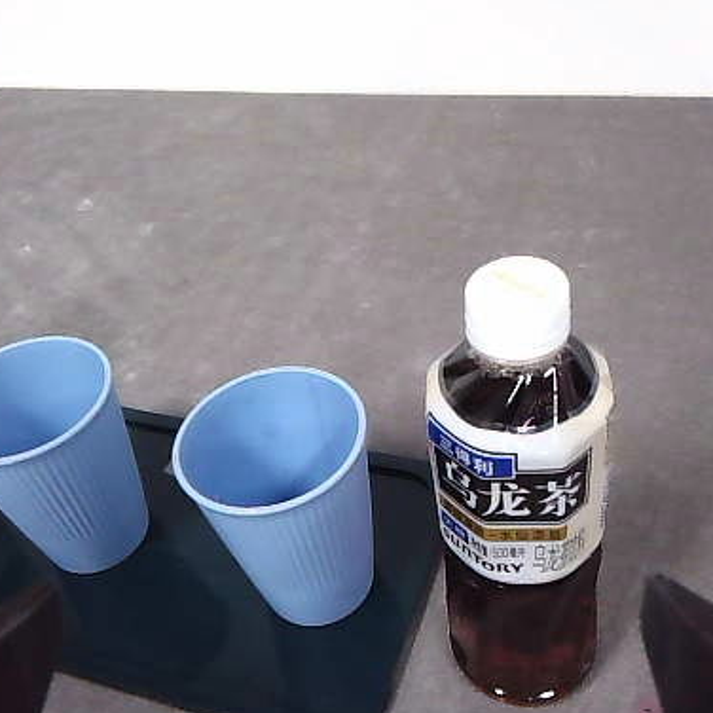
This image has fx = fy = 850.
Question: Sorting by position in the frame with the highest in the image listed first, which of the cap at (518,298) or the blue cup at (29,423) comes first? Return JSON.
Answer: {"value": "the cap"}

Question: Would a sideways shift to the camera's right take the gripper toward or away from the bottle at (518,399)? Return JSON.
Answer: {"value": "toward"}

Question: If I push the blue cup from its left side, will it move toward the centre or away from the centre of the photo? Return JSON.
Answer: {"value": "toward the centre"}

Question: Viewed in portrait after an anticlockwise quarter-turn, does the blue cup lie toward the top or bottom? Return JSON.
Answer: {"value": "bottom"}

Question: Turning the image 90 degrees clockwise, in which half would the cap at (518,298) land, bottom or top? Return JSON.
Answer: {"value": "bottom"}

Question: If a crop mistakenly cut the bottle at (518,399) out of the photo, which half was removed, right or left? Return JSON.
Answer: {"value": "right"}

